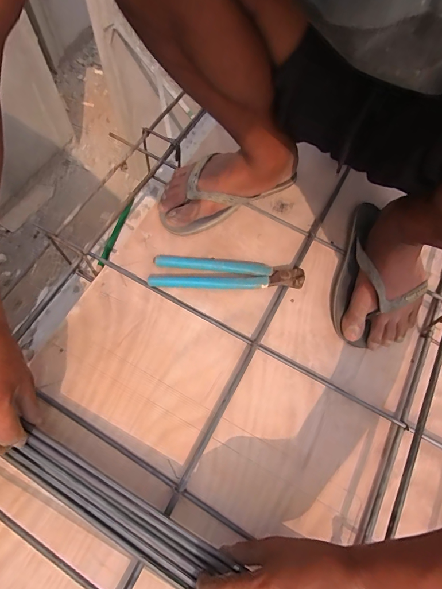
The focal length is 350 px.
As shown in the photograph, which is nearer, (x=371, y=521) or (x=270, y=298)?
(x=371, y=521)

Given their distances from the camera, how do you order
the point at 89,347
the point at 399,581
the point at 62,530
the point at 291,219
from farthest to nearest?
the point at 291,219 → the point at 89,347 → the point at 62,530 → the point at 399,581

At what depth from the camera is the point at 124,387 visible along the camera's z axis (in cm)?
44.9

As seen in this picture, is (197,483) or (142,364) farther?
(142,364)

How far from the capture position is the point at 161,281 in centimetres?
49.5

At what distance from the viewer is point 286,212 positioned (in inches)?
22.65

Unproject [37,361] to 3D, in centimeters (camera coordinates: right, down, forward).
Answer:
(-24.0, 8.7, 45.7)

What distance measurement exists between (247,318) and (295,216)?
0.642 feet

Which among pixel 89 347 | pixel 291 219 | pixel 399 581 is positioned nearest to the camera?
pixel 399 581

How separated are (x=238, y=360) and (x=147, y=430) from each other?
145 mm

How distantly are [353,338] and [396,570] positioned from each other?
0.26 meters

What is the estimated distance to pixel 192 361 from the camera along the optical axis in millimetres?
469

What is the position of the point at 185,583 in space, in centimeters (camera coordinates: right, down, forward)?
(-3.3, 26.6, 32.2)

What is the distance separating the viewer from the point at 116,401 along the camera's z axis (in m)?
0.44

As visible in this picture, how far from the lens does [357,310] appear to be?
47.9 centimetres

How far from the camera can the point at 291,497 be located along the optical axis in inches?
16.18

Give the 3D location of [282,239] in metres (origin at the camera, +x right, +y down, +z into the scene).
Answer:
(0.097, -0.087, 0.554)

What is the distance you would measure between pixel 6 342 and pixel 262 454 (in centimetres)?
31.2

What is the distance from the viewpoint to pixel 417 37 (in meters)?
0.20

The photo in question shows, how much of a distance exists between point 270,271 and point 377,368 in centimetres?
19.9

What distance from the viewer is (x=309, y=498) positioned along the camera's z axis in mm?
412

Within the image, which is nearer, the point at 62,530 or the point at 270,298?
the point at 62,530

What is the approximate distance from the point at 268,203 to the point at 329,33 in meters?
0.38
